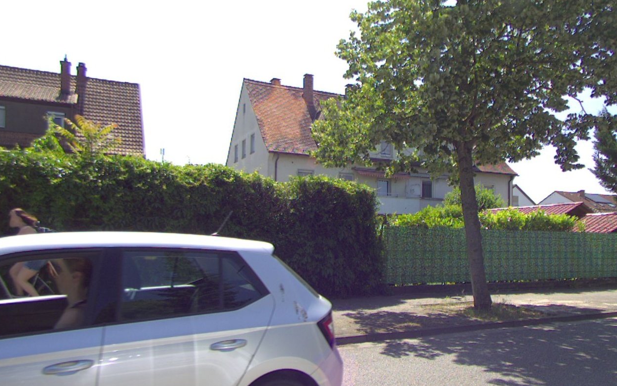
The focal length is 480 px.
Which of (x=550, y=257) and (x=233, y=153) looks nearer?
(x=550, y=257)

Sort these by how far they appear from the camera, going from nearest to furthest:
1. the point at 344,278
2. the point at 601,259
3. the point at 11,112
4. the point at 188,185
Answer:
the point at 344,278 < the point at 188,185 < the point at 601,259 < the point at 11,112

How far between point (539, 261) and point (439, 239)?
3.89m

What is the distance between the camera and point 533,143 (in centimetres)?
1021

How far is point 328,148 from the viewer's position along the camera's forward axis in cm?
879

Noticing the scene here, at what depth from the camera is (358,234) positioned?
11307mm

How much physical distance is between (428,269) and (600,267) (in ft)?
23.5

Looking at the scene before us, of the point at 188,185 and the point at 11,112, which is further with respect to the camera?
the point at 11,112

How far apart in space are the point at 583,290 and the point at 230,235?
34.1 ft

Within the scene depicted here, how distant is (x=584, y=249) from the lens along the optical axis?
49.8 ft

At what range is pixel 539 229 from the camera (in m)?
14.4

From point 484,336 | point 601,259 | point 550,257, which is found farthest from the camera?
point 601,259

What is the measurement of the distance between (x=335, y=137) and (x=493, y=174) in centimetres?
3338

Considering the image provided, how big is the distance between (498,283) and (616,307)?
3.86 m

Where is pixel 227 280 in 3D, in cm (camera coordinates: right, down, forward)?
(-51, 53, 304)

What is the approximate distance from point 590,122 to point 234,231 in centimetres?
734

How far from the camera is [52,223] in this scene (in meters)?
8.25

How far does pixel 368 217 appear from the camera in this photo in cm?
1142

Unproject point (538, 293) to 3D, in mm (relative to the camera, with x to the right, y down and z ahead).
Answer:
(6124, 2578, 12541)

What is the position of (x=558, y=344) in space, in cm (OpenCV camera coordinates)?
(371, 215, 690)

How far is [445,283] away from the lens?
41.5 feet

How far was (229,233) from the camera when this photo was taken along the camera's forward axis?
974cm

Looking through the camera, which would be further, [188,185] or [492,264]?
[492,264]
